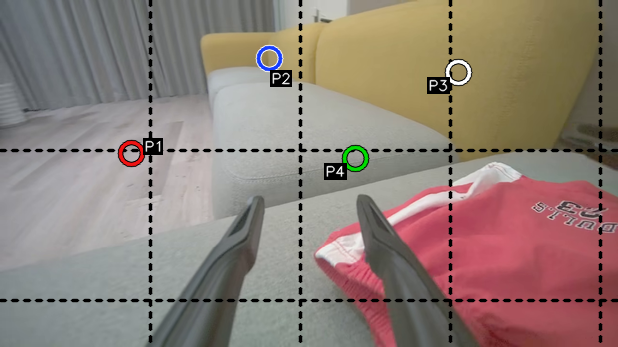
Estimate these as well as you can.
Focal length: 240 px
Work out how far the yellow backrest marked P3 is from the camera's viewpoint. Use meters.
0.591 metres.
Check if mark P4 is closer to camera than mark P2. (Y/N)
Y.
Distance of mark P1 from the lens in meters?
1.384 metres.
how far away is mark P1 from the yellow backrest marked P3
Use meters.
1.651 metres.
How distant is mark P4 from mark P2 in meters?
2.225 metres.
